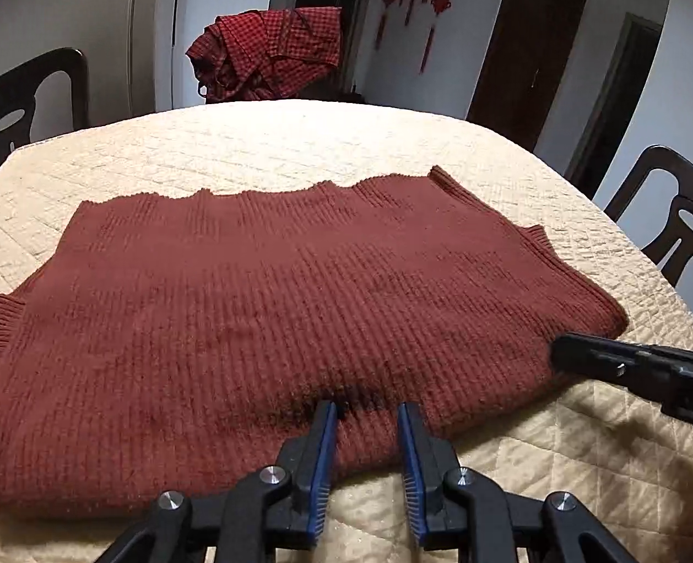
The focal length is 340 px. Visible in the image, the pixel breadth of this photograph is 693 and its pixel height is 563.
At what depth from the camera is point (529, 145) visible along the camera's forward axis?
2.521 metres

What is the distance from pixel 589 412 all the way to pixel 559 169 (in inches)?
118.38

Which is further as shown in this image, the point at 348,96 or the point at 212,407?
the point at 348,96

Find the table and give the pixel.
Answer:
(271,146)

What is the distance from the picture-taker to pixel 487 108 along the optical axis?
2.129m

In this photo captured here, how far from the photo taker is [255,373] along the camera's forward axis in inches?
4.54

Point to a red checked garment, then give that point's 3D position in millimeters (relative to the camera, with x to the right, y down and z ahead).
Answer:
(271, 54), at (-231, -689, 836)

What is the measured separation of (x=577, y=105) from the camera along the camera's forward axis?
2022 mm

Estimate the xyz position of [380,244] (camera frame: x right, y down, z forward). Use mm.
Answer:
(19, -21, 189)

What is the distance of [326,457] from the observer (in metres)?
0.086

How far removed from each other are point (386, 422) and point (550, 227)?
285 millimetres

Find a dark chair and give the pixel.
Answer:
(18, 103)

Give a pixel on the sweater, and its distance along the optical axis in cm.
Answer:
[282,307], 13.9 cm

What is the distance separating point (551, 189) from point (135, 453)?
50.6cm

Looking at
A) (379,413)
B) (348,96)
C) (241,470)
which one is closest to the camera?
(241,470)

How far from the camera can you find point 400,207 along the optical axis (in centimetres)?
23.3

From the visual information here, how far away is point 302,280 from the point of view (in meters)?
0.154

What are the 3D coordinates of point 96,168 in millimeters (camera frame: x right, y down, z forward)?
(-269, -131, 278)

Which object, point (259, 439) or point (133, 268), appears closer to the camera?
point (259, 439)

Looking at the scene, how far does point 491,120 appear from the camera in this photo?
7.338 ft

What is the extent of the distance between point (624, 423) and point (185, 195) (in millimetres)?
343
